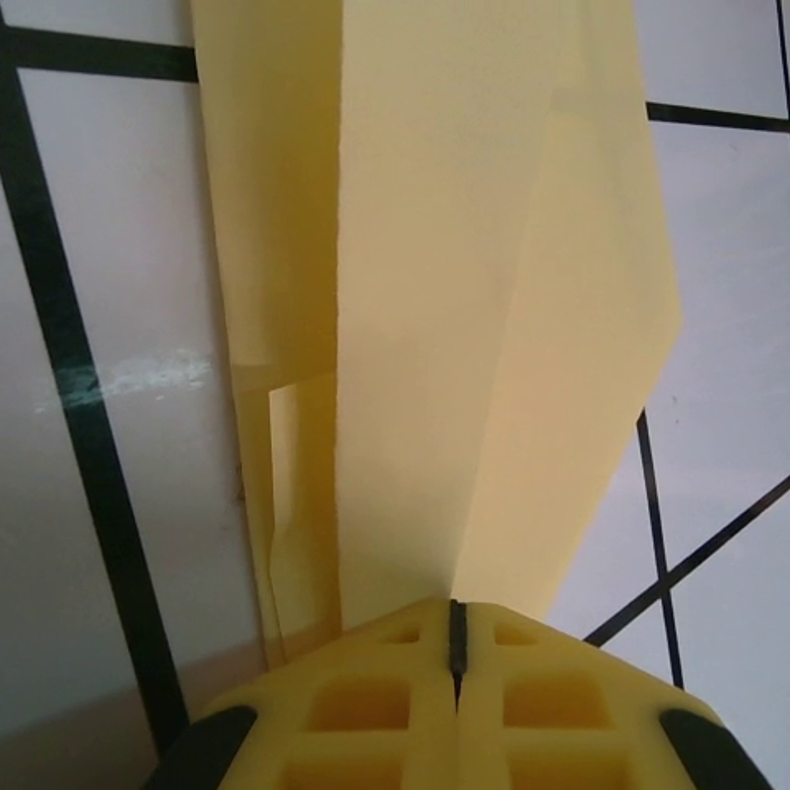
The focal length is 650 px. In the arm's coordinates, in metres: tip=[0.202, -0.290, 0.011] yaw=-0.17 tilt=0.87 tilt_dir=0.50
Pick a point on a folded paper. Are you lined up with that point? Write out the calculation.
Folded paper: at (468, 313)
Going straight down, the gripper lands at: (433, 627)
Offset right in the image ≈ -0.001 m
Offset up in the image ≈ 0.046 m
Image right, in the arm's axes = (cos(yaw), sin(yaw)) = (cos(-0.17), sin(-0.17)) = (0.986, -0.169)
Image up, in the arm's axes = (-sin(yaw), cos(yaw)) = (0.169, 0.986)
Move = offset right * image right + offset up * image up = -0.001 * (0.986, -0.169) + 0.046 * (0.169, 0.986) = (0.007, 0.046) m
Target = tip + move = (0.202, -0.290) + (0.007, 0.046) = (0.209, -0.244) m
Distance to move = sqrt(0.007^2 + 0.046^2) = 0.047 m
Lined up (within 0.02 m)? 0.047 >= 0.02, so no
